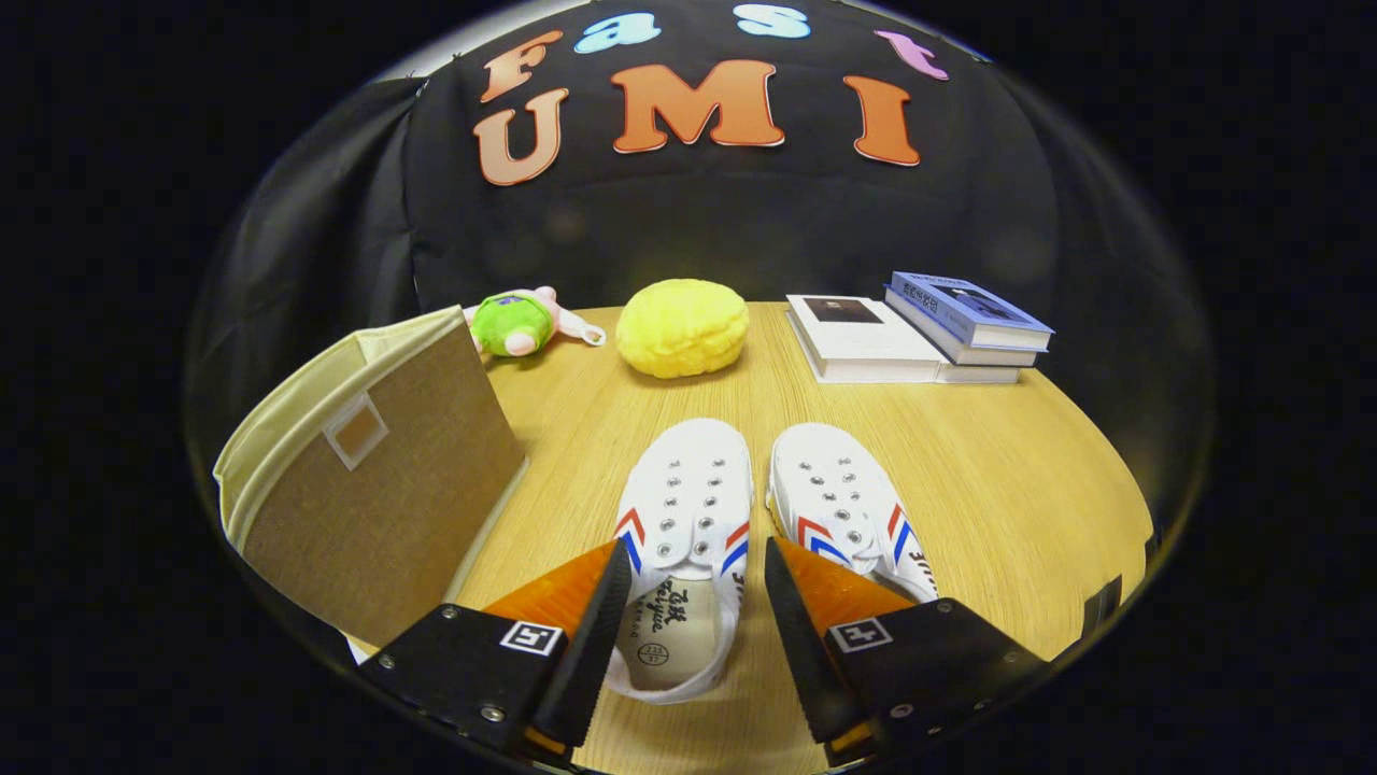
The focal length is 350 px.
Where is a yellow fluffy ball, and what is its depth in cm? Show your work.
Position in the image: (681, 326)
Opposite edges: (616, 328), (746, 328)
Size in the image = 746 - 616 = 130 px
Actual size: about 14.7 cm
Depth = focal length * actual size / size in the image = 350 * 14.7 / 130 = 39.6 cm
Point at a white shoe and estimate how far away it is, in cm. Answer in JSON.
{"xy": [829, 493], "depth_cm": 19.7}
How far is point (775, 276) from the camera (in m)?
0.710
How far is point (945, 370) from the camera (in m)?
0.356
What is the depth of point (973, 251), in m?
0.563
